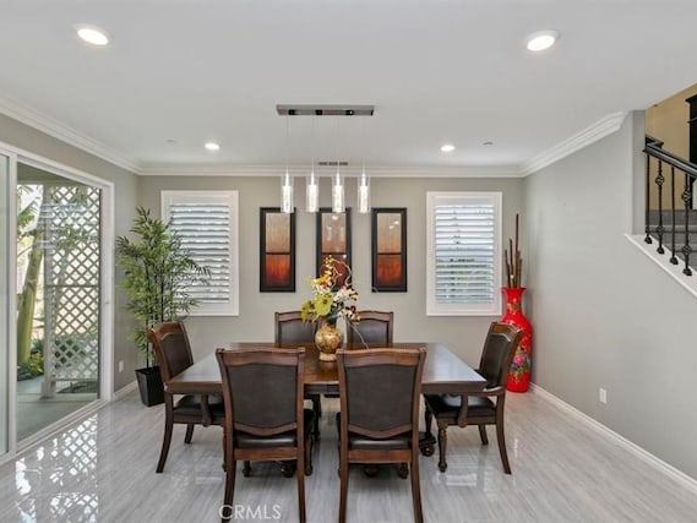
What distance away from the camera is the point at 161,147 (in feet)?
13.6

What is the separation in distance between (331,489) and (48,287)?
303cm

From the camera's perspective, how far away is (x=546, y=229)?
4427mm

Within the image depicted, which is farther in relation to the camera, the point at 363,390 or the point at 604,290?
the point at 604,290

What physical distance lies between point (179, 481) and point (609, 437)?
3.32 m

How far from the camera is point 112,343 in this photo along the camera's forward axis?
4.29 m

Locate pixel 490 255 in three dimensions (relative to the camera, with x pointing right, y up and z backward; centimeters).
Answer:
(176, 8, -498)

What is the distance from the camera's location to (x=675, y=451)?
270 cm

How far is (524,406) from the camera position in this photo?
4101 millimetres

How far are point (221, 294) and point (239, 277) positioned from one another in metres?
0.30

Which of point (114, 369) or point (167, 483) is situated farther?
point (114, 369)

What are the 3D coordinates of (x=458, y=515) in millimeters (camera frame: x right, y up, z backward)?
(632, -1453, -2310)

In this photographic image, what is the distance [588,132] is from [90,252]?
4933 mm

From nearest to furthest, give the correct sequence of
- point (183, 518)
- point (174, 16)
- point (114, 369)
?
point (174, 16) → point (183, 518) → point (114, 369)

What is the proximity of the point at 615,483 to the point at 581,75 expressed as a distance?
2640 mm

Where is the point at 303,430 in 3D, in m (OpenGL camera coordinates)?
(-0.26, -0.96, -2.30)

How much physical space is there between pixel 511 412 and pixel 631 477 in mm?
1256

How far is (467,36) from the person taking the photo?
82.1 inches

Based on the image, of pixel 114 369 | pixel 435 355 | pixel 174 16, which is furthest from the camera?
pixel 114 369

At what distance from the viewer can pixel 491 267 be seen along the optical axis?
4.99 metres

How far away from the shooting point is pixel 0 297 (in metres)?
2.97

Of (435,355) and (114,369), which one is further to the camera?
(114,369)

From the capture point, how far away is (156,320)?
4.33m
